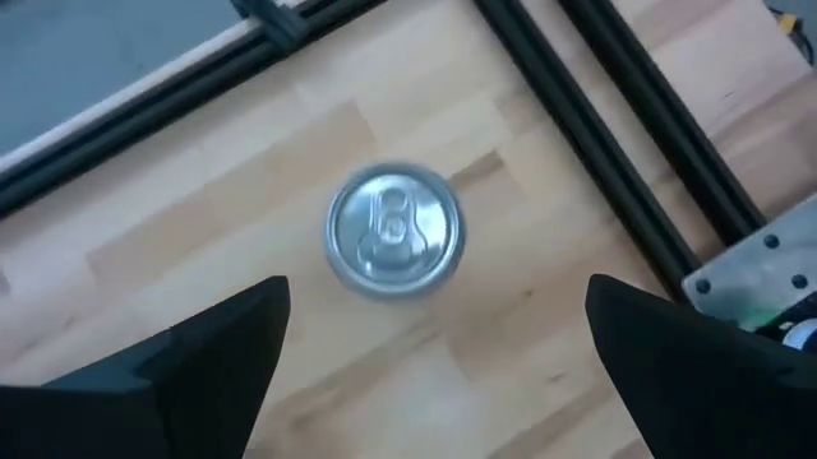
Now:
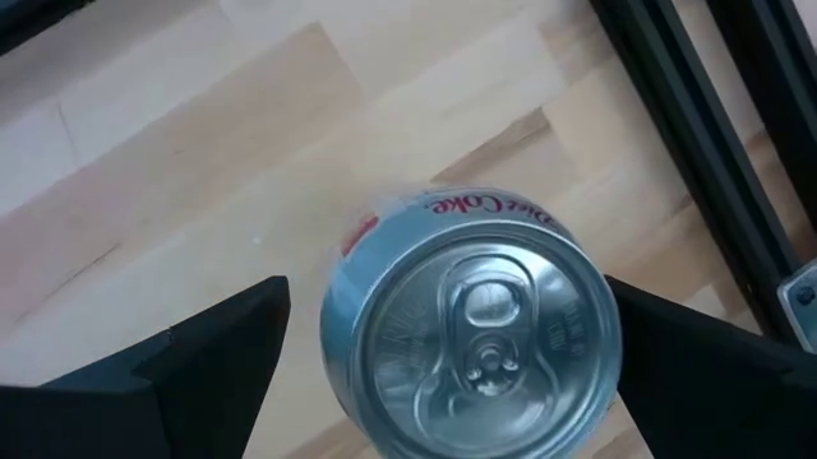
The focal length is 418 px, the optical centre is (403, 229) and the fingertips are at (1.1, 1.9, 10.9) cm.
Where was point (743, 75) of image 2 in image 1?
[645, 130]
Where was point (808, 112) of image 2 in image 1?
[693, 156]
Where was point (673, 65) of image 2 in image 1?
[582, 122]
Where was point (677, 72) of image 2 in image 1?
[586, 126]
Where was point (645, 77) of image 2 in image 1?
[568, 131]
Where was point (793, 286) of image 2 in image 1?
[692, 278]
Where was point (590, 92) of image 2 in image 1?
[530, 141]
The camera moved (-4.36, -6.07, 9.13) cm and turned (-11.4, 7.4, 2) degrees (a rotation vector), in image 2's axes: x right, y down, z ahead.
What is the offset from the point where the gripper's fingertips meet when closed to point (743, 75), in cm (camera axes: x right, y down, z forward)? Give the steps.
In image 1: (645, 130)
Lens distortion: small
With the camera's turn undone = (645, 130) rotated by (11.4, -7.4, -2) degrees = (586, 39)
Parallax in x = 586 - 743 = -157 px
Pixels from centre = 586 - 403 = 183 px
Depth = (focal length · move right - pixels from centre · move ahead) / parallax = (418 · (-4.36) - 183 · 9.13) / (-157) = (-1822.48 - 1670.79) / (-157) = -3493.27 / (-157) = 22.3 cm
Right of the camera ≈ 18.4 cm
Down from the camera ≈ -8.3 cm
From the fingertips = (right, down, depth) - fingertips = (18.4, -8.3, 22.3) - (1.1, 1.9, 10.9) = (17.3, -10.2, 11.4) cm
Would closing now pinch that exact spot? no
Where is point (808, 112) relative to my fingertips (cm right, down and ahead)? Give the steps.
In image 1: (693, 156)
Lens distortion: small
With the camera's turn undone = (693, 156) rotated by (11.4, -7.4, -2) degrees = (629, 66)
Parallax in x = 629 - 808 = -179 px
Pixels from centre = 629 - 403 = 226 px
Depth = (focal length · move right - pixels from centre · move ahead) / parallax = (418 · (-4.36) - 226 · 9.13) / (-179) = (-1822.48 - 2063.38) / (-179) = -3885.86 / (-179) = 21.7 cm
Right of the camera ≈ 21.3 cm
Down from the camera ≈ -6.1 cm
From the fingertips = (right, down, depth) - fingertips = (21.3, -6.1, 21.7) - (1.1, 1.9, 10.9) = (20.2, -8.0, 10.8) cm
Would closing now pinch that exact spot? no
